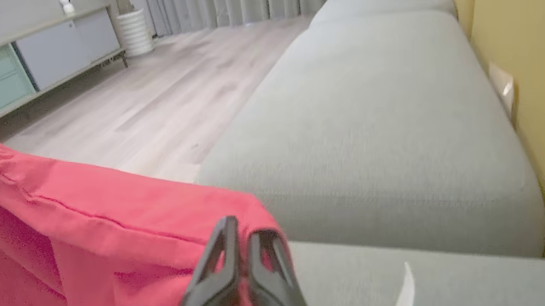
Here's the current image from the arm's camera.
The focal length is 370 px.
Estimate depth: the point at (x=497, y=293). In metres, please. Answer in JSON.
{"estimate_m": 0.336}
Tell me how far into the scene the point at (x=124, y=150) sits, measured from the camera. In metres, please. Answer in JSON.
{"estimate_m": 1.629}
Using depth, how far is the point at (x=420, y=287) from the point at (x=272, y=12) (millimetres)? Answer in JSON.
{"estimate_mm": 3657}
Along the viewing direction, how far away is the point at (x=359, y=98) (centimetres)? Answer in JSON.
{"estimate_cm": 76.3}
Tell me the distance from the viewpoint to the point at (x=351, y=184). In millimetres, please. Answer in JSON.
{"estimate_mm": 562}
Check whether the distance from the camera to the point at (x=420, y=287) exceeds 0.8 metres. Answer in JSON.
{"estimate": false}
